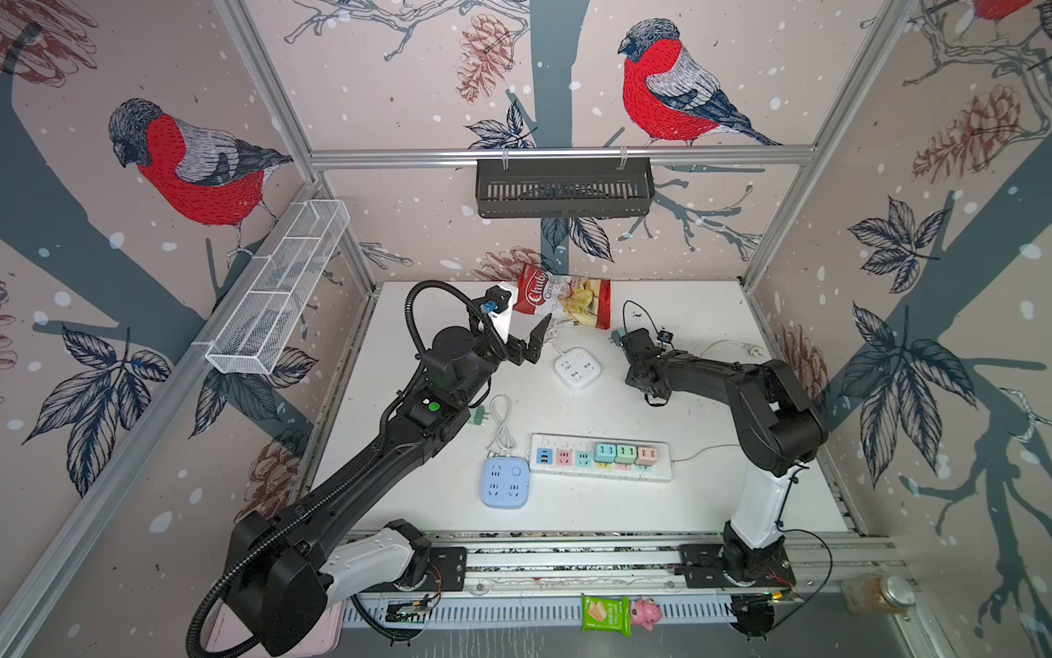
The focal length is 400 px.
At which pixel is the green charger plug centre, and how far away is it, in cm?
(625, 454), 81.8 cm
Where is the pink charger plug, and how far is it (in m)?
(647, 455), 0.818 m
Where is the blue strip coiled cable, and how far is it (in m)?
(505, 441), 0.903 m
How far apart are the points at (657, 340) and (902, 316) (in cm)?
43.4
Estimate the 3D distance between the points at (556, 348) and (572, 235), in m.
0.340
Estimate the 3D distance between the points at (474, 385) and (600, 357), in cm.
52.8
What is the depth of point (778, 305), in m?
1.121
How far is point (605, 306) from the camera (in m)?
1.144
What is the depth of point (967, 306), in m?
0.601
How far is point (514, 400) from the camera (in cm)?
97.7
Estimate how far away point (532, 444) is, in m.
0.880
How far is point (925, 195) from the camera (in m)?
0.663
